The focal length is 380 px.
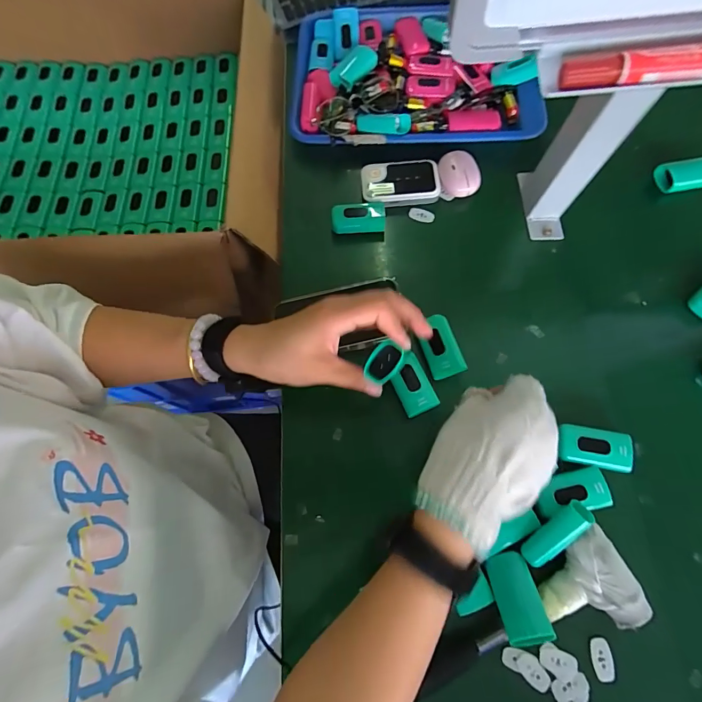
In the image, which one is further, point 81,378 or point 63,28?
point 63,28

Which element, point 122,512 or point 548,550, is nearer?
point 122,512

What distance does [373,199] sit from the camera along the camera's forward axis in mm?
475

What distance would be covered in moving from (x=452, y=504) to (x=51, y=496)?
0.243 metres

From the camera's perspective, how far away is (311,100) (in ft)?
1.664

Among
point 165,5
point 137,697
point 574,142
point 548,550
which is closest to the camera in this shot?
point 137,697

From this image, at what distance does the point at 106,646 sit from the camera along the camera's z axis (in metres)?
0.215

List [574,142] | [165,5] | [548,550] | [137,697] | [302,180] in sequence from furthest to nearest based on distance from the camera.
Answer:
1. [165,5]
2. [302,180]
3. [574,142]
4. [548,550]
5. [137,697]

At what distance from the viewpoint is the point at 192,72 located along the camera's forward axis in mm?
599

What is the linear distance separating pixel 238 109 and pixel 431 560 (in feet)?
2.016

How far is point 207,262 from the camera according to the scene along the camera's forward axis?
42.2 cm

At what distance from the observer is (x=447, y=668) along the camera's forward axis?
326 millimetres

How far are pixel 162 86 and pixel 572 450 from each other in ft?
2.509

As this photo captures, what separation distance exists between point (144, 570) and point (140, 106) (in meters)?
0.649

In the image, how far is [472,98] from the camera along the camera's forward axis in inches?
19.99

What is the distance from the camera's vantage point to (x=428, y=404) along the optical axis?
38.7 centimetres

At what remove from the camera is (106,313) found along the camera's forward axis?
0.353 metres

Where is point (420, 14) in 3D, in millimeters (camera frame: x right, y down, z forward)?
(103, -500, 561)

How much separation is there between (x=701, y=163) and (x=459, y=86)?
32.3 cm

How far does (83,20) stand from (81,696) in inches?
32.86

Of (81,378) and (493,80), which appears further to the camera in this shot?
(493,80)

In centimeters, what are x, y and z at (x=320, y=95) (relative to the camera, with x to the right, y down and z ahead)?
(-4.2, -34.7, 51.3)

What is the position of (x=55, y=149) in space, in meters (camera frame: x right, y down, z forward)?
(-0.442, -0.301, 0.564)
